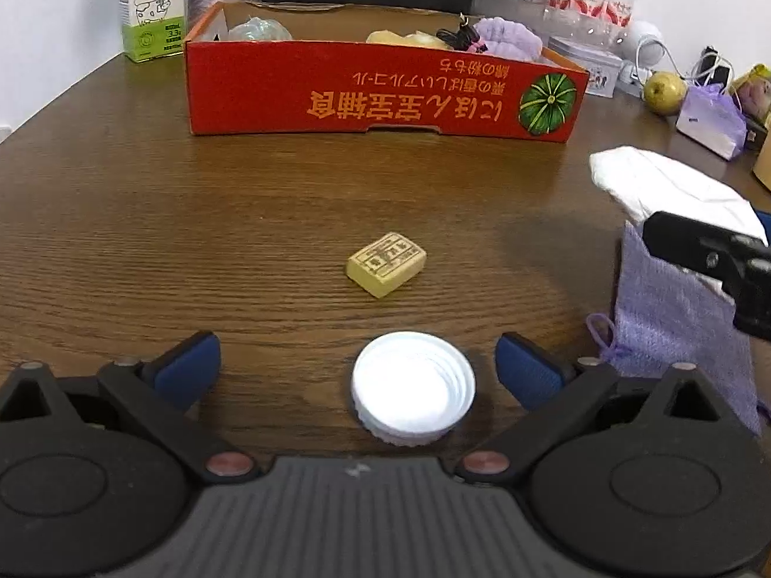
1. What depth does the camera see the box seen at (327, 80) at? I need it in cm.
Its depth is about 29.0 cm.
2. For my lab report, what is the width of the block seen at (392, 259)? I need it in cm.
Close to 2.3 cm.
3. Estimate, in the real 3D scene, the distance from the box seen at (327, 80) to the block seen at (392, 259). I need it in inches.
I get 6.2 in.
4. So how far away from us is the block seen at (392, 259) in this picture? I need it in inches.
Approximately 7.5 in.
